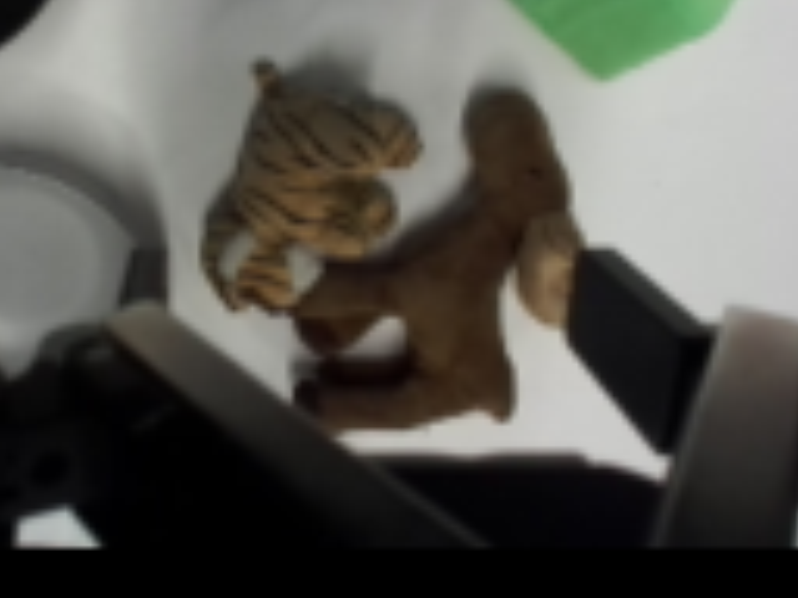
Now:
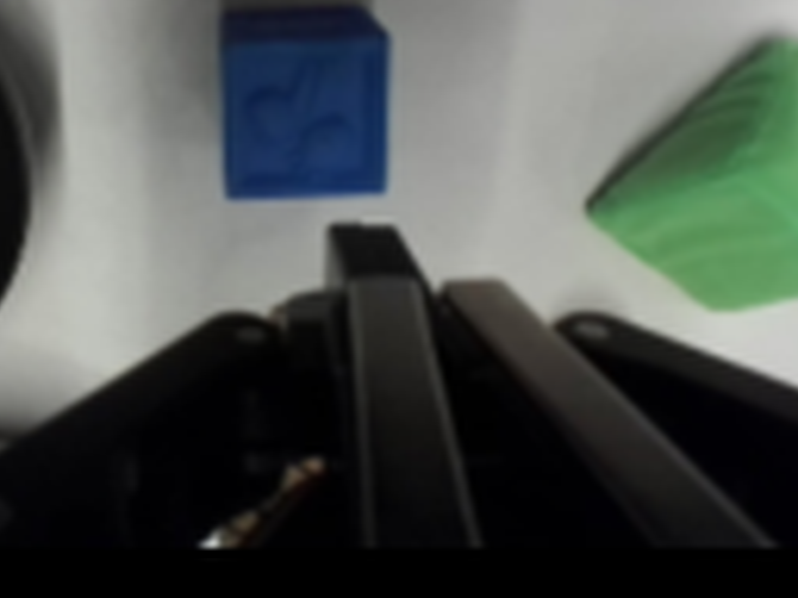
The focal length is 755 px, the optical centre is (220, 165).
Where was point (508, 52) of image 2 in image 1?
out of view
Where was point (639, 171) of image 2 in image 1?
out of view
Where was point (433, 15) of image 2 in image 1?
out of view
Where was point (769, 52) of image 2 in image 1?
out of view
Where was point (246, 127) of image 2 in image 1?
out of view
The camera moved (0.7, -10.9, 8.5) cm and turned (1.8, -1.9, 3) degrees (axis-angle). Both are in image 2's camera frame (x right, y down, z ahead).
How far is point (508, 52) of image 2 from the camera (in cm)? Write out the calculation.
In image 1: out of view, so can't triangulate
Depth ~ 29.6 cm
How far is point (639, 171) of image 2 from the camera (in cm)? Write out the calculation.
In image 1: out of view, so can't triangulate
Depth ~ 29.9 cm
